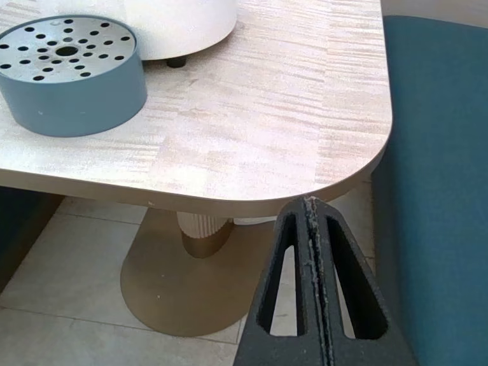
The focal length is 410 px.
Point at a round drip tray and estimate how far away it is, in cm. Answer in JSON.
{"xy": [63, 61], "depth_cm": 34.8}
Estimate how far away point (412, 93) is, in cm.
92.0
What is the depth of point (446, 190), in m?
0.704
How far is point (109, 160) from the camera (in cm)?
35.6
